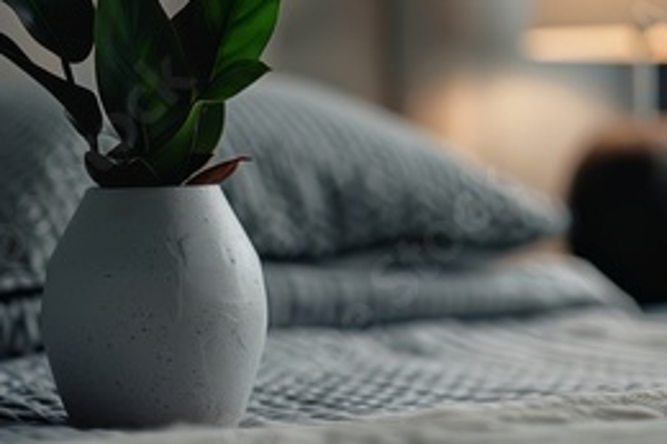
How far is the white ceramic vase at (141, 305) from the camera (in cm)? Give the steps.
Edge pixels: (154, 187), (154, 427)
Physical span ≈ 16.0 cm
Apparent span = 427 - 187 = 240 px
Focal length ≈ 1450 px
Depth = focal length × physical span / apparent span = 1450 × 16.0 / 240 = 96.7 cm
